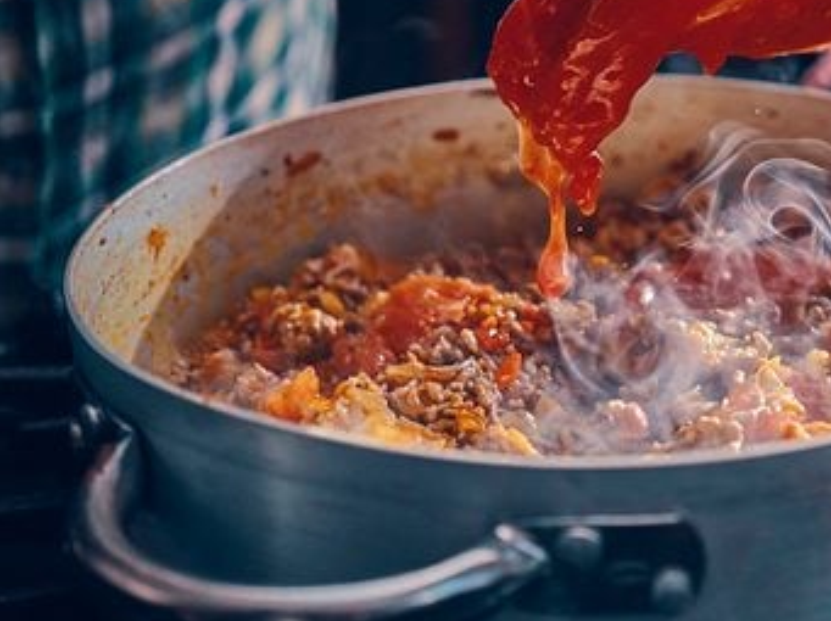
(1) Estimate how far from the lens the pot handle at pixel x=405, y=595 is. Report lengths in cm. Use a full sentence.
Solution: The camera sees the pot handle at pixel x=405, y=595 at a depth of 67.4cm.
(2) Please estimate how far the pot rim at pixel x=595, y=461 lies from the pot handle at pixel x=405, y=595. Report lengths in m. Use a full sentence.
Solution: The direct distance between the pot rim at pixel x=595, y=461 and the pot handle at pixel x=405, y=595 works out to 0.057m.
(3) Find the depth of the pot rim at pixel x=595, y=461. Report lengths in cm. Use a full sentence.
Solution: From where the picture was taken, the pot rim at pixel x=595, y=461 is about 69.4cm away.
